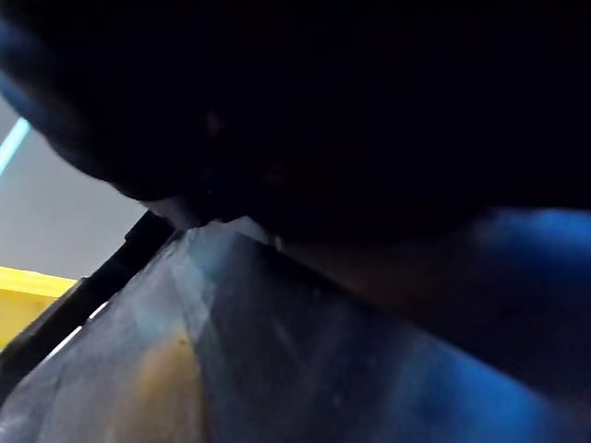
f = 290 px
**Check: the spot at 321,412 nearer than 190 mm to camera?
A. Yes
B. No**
A.

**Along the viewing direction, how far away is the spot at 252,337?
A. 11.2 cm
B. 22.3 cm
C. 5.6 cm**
A.

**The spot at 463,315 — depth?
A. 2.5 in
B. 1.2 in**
A.

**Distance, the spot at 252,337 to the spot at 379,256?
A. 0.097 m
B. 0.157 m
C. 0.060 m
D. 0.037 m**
C.

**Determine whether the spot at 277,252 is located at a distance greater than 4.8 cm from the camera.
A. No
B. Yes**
B.

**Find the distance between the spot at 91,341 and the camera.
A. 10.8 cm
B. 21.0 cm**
A.

